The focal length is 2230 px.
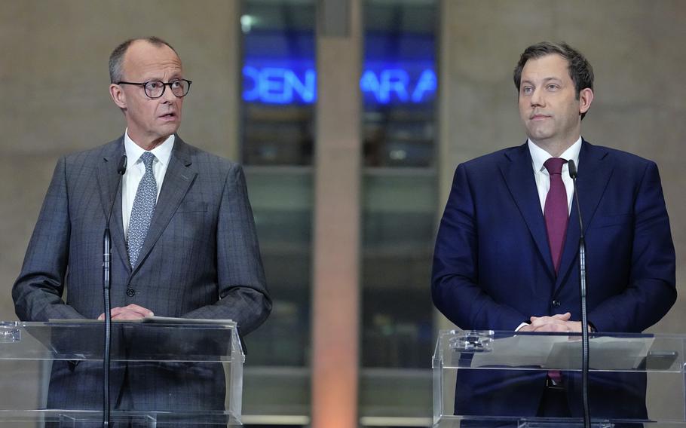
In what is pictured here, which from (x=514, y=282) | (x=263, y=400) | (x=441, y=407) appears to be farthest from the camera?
(x=263, y=400)

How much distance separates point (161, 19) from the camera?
16746 mm

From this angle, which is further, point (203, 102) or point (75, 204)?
point (203, 102)

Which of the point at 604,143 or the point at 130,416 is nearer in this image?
the point at 130,416

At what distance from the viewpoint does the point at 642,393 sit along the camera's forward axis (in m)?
5.59

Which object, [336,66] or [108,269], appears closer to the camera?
[108,269]

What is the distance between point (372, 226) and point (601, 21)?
2.31 metres

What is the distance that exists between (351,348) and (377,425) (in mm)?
597

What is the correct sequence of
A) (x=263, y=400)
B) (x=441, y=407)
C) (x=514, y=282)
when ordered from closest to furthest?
(x=441, y=407) < (x=514, y=282) < (x=263, y=400)

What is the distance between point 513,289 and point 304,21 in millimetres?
10158

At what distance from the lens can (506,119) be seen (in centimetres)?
1656

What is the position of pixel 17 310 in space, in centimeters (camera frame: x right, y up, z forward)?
(-104, -31, 712)

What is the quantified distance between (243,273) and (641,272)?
1.27 m

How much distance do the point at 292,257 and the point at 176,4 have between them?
2.11 meters

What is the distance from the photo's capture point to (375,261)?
16715mm

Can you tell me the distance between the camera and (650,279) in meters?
7.03

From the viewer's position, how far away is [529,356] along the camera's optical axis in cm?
563

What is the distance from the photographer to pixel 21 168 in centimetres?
1645

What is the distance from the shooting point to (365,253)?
16.7m

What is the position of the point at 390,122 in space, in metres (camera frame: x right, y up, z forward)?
(0.36, 0.69, 16.89)

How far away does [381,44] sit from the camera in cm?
1703

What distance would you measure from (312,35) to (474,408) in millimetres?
11617

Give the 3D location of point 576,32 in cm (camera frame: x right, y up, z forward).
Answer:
(175, 136, 1668)
